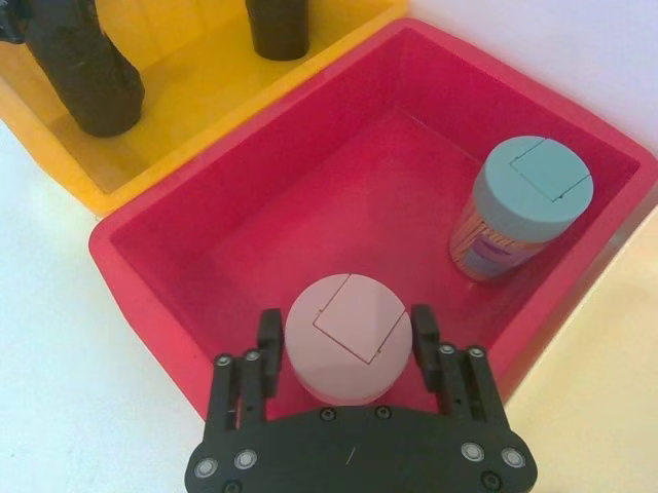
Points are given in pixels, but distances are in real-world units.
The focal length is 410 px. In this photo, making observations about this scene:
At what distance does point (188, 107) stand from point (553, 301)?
0.288m

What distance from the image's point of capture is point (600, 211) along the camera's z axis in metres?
0.194

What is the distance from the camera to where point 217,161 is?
21.5 cm

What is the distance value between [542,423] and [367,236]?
14.5 cm

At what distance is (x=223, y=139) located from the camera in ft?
0.723

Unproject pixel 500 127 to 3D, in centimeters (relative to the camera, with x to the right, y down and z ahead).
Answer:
(10.6, -7.5, 25.3)

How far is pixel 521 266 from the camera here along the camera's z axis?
23.6 cm

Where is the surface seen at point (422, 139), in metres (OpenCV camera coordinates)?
(0.067, -0.079, 0.298)

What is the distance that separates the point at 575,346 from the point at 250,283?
0.640 feet

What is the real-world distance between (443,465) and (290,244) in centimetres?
18.4

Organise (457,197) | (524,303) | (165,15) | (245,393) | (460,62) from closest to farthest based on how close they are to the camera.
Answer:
(245,393)
(524,303)
(460,62)
(457,197)
(165,15)

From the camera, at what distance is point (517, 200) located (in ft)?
0.579

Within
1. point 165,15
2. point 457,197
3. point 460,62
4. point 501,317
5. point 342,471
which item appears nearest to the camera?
point 342,471

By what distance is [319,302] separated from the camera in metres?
0.163

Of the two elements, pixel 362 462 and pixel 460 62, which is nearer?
pixel 362 462

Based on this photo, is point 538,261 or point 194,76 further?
point 194,76

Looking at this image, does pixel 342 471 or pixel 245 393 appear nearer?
pixel 342 471

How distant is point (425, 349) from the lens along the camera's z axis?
151 mm

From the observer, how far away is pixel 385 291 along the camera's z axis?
0.165 metres

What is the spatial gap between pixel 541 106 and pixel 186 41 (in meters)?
0.288

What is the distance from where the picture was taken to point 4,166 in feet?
0.959

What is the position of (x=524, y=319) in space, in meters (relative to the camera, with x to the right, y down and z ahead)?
(0.081, 0.031, 0.168)

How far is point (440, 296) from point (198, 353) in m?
0.145
